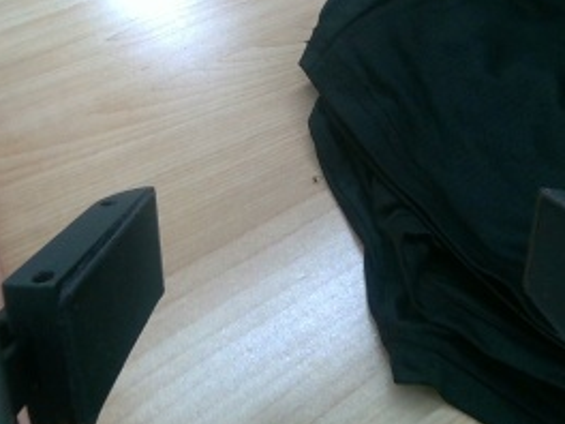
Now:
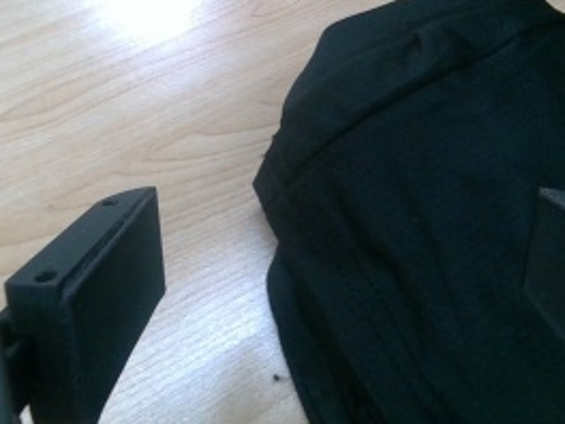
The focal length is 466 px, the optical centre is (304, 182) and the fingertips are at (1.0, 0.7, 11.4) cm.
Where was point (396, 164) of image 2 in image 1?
[396, 34]
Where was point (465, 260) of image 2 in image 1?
[444, 92]
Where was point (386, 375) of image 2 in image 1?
[390, 155]
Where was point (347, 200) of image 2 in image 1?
[364, 56]
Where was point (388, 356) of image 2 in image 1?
[391, 145]
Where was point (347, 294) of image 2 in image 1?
[364, 112]
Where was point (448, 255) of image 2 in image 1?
[432, 89]
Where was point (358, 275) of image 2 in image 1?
[371, 101]
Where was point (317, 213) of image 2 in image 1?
[344, 66]
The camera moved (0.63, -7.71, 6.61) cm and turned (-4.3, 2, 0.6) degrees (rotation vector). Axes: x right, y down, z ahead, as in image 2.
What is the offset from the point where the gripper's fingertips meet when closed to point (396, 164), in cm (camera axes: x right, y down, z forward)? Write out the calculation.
Same point in image 1: (396, 34)
Lens distortion: small
Corrected for the turn = (396, 34) rotated by (4.3, -2, -0.6) degrees = (380, -5)
Shift in y = -5 - 164 = -169 px
Pixels from centre = -5 - 182 = -187 px
Depth = (focal length * move down - pixels from centre * move ahead) / shift = (466 * (-7.71) - (-187) * 6.61) / (-169) = (-3592.86 - (-1236.07)) / (-169) = -2356.79 / (-169) = 13.9 cm
Right of the camera = (x - centre x) * depth / focal length = (396 - 304) * 13.9 / 466 = 2.7 cm
Down from the camera = (y - centre y) * depth / focal length = (164 - 182) * 13.9 / 466 = -0.5 cm
From the fingertips = (right, down, depth) - fingertips = (2.7, -0.5, 13.9) - (1.0, 0.7, 11.4) = (1.7, -1.2, 2.5) cm
Between the fingers? no
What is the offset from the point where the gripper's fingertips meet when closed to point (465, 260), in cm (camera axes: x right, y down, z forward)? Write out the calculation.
Same point in image 1: (444, 92)
Lens distortion: small
Corrected for the turn = (444, 92) rotated by (4.3, -2, -0.6) degrees = (428, 55)
Shift in y = 55 - 260 = -205 px
Pixels from centre = 55 - 182 = -127 px
Depth = (focal length * move down - pixels from centre * move ahead) / shift = (466 * (-7.71) - (-127) * 6.61) / (-205) = (-3592.86 - (-839.47)) / (-205) = -2753.39 / (-205) = 13.4 cm
Right of the camera = (x - centre x) * depth / focal length = (465 - 304) * 13.4 / 466 = 4.6 cm
Down from the camera = (y - centre y) * depth / focal length = (260 - 182) * 13.4 / 466 = 2.2 cm
From the fingertips = (right, down, depth) - fingertips = (4.6, 2.2, 13.4) - (1.0, 0.7, 11.4) = (3.6, 1.5, 2.0) cm
Between the fingers? no
